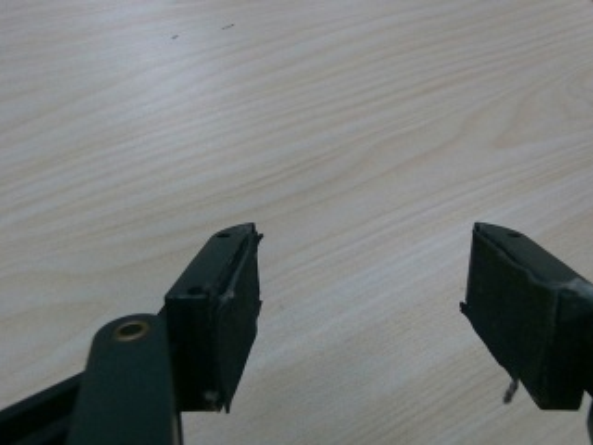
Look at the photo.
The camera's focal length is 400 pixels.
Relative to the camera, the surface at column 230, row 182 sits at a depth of 0.199 meters.
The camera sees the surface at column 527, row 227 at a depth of 0.188 meters.
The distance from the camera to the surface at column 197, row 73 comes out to 0.235 meters.
